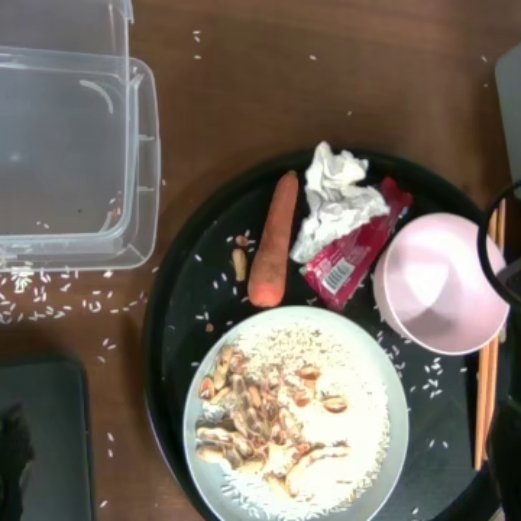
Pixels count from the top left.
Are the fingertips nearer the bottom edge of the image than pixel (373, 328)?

Yes.

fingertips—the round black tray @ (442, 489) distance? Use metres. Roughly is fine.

Straight-line range from the fingertips to the round black tray @ (442, 489): 0.39 metres.

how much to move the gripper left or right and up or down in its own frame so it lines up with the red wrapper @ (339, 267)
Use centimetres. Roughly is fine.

The sideways and vertical offset from the gripper's axis to the red wrapper @ (339, 267) is 7 centimetres to the right and 12 centimetres down.

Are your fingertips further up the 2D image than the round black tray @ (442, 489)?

Yes.

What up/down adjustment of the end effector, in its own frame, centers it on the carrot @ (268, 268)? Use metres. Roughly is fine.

The gripper's vertical error to the carrot @ (268, 268), expressed in its own frame, is 0.10 metres down.

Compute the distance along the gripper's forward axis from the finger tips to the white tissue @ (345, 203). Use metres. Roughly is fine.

For the fingertips to be even with the white tissue @ (345, 203), the arm must advance 0.32 metres.

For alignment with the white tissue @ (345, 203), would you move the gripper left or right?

Relative to my fingers, the white tissue @ (345, 203) is on my right.

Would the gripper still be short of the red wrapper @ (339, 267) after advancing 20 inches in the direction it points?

No

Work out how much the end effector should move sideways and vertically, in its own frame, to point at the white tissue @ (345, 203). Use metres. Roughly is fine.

The in-plane displacement from the gripper axis to the white tissue @ (345, 203) amounts to 0.07 metres to the right and 0.06 metres down.

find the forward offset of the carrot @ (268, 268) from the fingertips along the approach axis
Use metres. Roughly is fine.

Ignoring sideways offset, the carrot @ (268, 268) is ahead of the fingertips along the approach axis by 0.27 metres.

